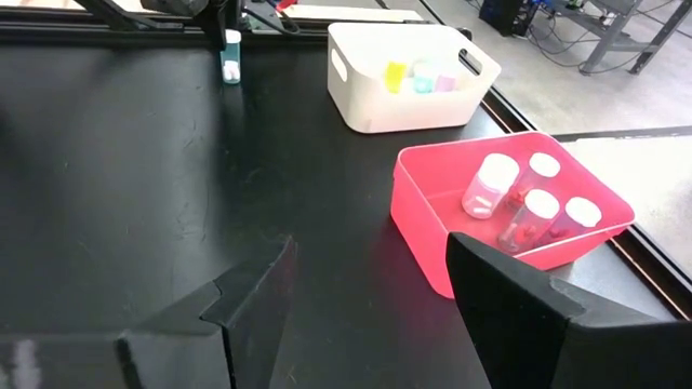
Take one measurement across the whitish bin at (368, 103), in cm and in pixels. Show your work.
Physical size ~ 21.9 cm
Opposite edges: (326, 79), (501, 70)
Size in the image = sqrt((501 - 326)**2 + (79 - 70)**2) = 175 px
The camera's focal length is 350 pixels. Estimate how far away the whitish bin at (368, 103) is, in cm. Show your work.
Distance from the camera = focal length * physical size / size in the image = 350 * 21.9 / 175 = 43.8 cm
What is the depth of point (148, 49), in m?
0.496
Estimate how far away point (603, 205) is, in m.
0.312
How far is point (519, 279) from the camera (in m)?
0.073
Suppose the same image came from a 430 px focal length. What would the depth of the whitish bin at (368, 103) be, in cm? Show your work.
Distance from the camera = focal length * physical size / size in the image = 430 * 21.9 / 175 = 53.8 cm
